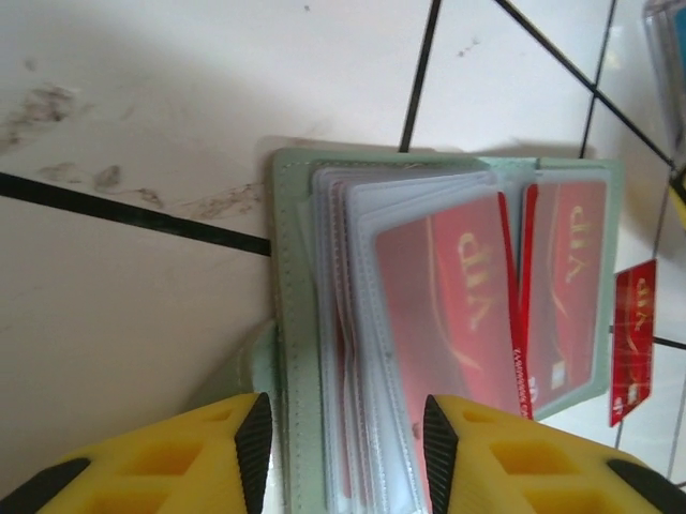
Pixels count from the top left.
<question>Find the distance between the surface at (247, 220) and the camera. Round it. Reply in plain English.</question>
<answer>The depth of the surface at (247, 220) is 10 cm.</answer>
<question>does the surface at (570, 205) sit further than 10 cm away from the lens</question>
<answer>Yep.</answer>
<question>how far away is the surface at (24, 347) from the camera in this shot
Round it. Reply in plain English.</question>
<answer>From where the picture was taken, the surface at (24, 347) is about 8 cm away.</answer>
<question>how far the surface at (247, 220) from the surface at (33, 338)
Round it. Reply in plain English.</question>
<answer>The distance separating the surface at (247, 220) and the surface at (33, 338) is roughly 5 cm.</answer>
